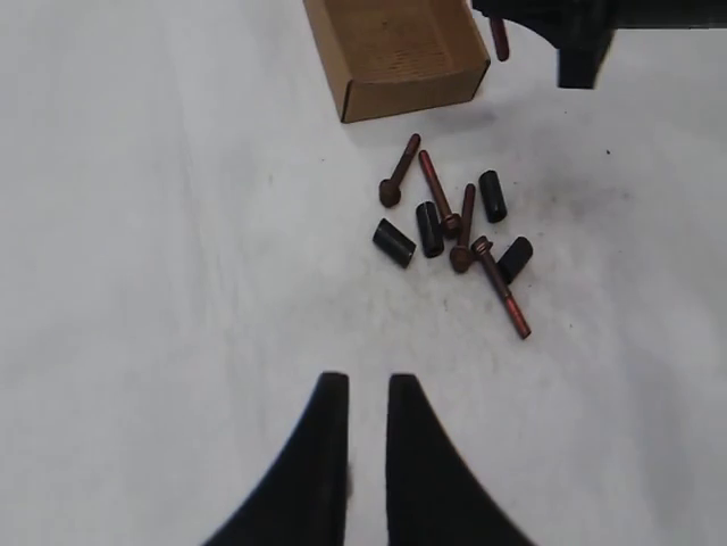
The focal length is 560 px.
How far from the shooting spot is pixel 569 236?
438 mm

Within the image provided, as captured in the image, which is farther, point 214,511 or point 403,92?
point 403,92

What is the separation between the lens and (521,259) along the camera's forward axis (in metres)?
0.390

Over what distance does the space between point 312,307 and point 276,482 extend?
288 mm

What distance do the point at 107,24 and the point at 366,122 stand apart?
0.224 metres

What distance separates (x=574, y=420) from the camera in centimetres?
36.5

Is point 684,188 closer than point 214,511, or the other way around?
point 214,511

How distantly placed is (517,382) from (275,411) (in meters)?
0.158

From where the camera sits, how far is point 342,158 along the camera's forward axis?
17.18 inches

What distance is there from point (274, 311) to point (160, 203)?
111mm

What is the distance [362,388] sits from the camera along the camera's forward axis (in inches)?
13.64

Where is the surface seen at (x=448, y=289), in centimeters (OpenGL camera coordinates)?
(5.9, -2.9, -39.4)

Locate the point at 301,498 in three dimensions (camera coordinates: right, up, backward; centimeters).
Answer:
(-0.9, -3.4, -7.8)

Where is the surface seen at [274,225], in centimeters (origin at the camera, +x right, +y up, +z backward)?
(-6.3, 1.6, -39.4)

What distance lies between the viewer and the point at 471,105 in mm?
487

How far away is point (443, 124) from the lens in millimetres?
473

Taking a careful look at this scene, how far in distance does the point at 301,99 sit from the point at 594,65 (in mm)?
241

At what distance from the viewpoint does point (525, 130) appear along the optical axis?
0.488 metres

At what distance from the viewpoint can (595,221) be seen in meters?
0.451

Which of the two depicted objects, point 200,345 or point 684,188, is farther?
point 684,188

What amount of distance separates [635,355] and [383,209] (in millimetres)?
205
